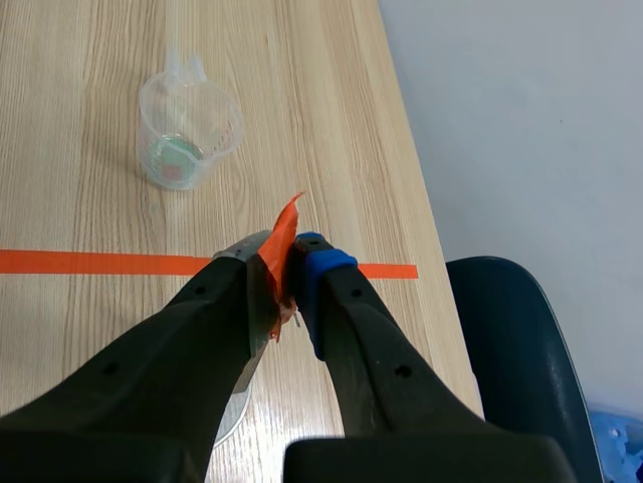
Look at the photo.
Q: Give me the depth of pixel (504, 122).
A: 37 in or so.
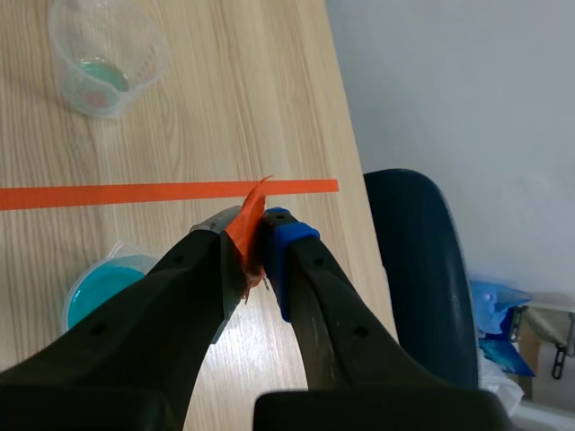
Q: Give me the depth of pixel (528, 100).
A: 36 in or so.
